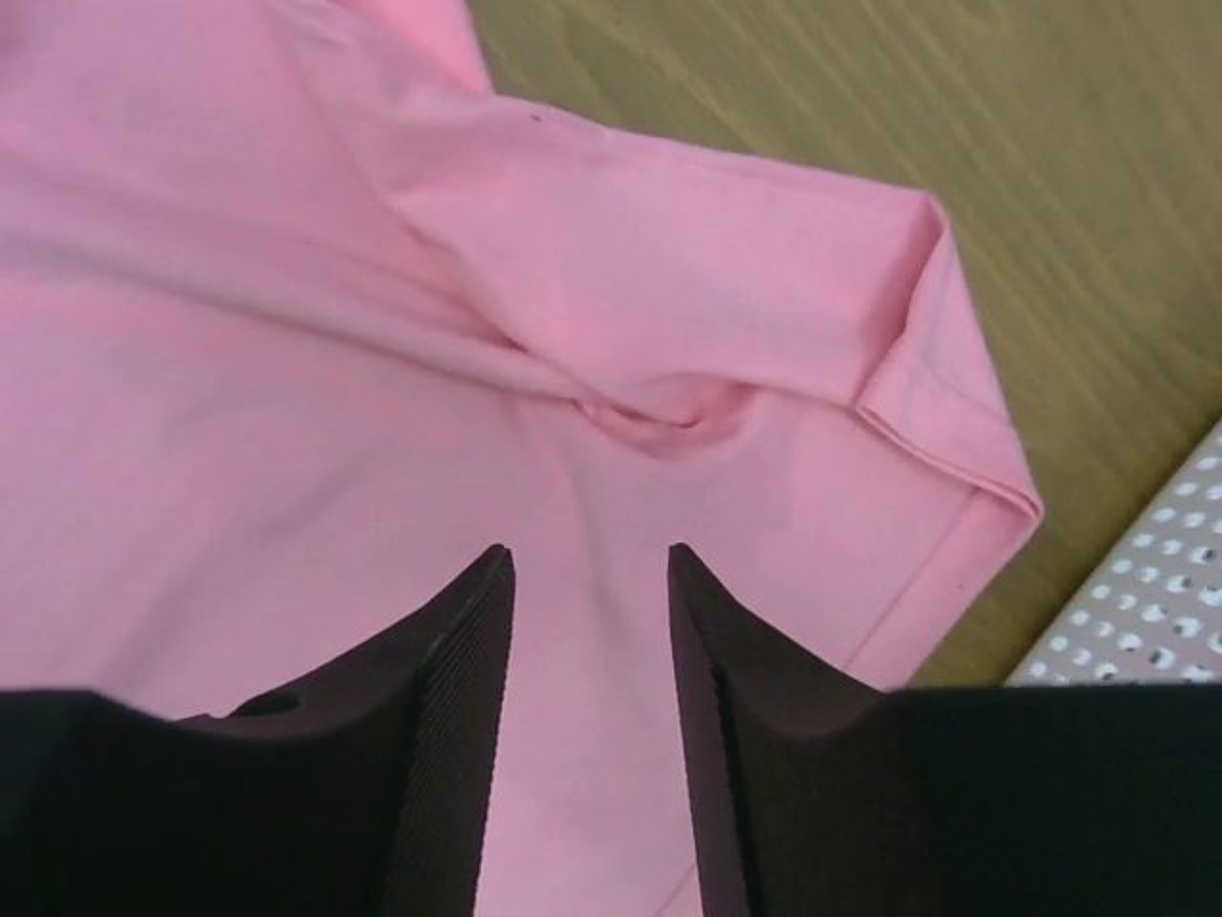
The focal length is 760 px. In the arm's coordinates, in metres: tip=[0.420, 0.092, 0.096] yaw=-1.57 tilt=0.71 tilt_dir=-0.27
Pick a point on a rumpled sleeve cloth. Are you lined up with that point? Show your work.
Rumpled sleeve cloth: at (688, 287)
Spot straight below the gripper: (540, 479)
Gap right in the image ≈ 0.045 m
Gap up in the image ≈ 0.055 m
Image right, in the arm's axes = (cos(yaw), sin(yaw)) = (cos(-1.57), sin(-1.57)) = (0.001, -1.000)
Image up, in the arm's axes = (-sin(yaw), cos(yaw)) = (1.000, 0.001)
Move = gap right × image right + gap up × image up = 0.045 × (0.001, -1.000) + 0.055 × (1.000, 0.001) = (0.055, -0.045) m
Target = tip + move = (0.420, 0.092) + (0.055, -0.045) = (0.475, 0.047) m
Distance to move = √(0.055² + (-0.045)²) = 0.071 m
Lined up (within 0.02 m)? 0.071 ≥ 0.02, so no
